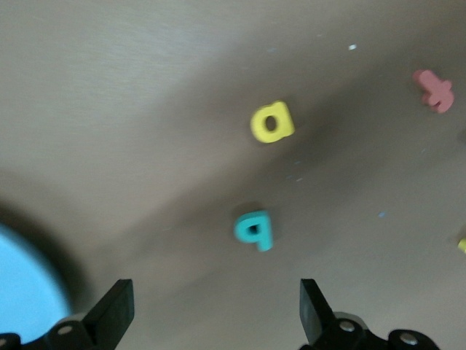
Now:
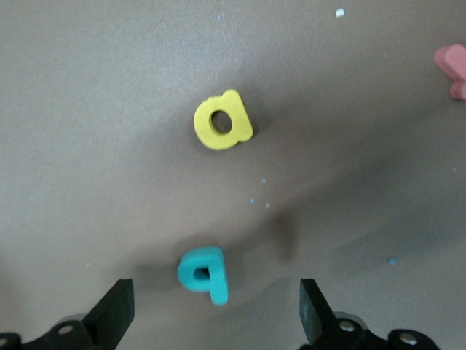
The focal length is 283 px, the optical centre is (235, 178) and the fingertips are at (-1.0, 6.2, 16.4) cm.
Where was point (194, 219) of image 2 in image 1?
[246, 190]
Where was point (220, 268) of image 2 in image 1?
[268, 226]
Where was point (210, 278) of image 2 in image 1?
[259, 233]
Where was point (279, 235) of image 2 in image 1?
[306, 200]
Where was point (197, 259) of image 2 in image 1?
[250, 221]
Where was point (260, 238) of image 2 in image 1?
[293, 202]
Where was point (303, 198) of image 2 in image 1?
[323, 174]
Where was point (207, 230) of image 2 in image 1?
[257, 197]
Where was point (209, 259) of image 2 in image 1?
[259, 221]
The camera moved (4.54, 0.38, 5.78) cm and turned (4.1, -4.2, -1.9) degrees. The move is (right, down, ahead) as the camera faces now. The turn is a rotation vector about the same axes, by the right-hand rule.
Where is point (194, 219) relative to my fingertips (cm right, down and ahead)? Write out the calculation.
Same point in image 1: (246, 190)
Lens distortion: small
Without the rotation = (246, 190) rotated by (-4.1, 4.2, 1.9) degrees = (266, 211)
Parallax in x = 266 − 194 = 72 px
Pixels from centre = 266 − 235 = 31 px
Depth = (focal length × move right − pixels from centre × move ahead) / parallax = (283 × 4.54 − 31 × 5.78) / 72 = (1284.82 − 179.18) / 72 = 1105.64 / 72 = 15.4 cm
Right of the camera = (x − centre x) × depth / focal length = (194 − 235) × 15.4 / 283 = -2.2 cm
Down from the camera = (y − centre y) × depth / focal length = (219 − 178) × 15.4 / 283 = 2.2 cm
Offset = (right, down, depth) − fingertips = (-2.2, 2.2, 15.4) − (-1.0, 6.2, 16.4) = (-1.2, -4.0, -1.0) cm
Is that point where the fingertips would close? no
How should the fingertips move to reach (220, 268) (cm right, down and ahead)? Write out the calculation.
Same point in image 1: (268, 226)
Lens distortion: small
Without the rotation = (268, 226) rotated by (-4.1, 4.2, 1.9) degrees = (288, 249)
Parallax in x = 288 − 220 = 68 px
Pixels from centre = 288 − 235 = 53 px
Depth = (focal length × move right − pixels from centre × move ahead) / parallax = (283 × 4.54 − 53 × 5.78) / 68 = (1284.82 − 306.34) / 68 = 978.48 / 68 = 14.4 cm
Right of the camera = (x − centre x) × depth / focal length = (220 − 235) × 14.4 / 283 = -0.8 cm
Down from the camera = (y − centre y) × depth / focal length = (268 − 178) × 14.4 / 283 = 4.6 cm
Offset = (right, down, depth) − fingertips = (-0.8, 4.6, 14.4) − (-1.0, 6.2, 16.4) = (0.2, -1.6, -2.0) cm
Is that point where the fingertips would close? no
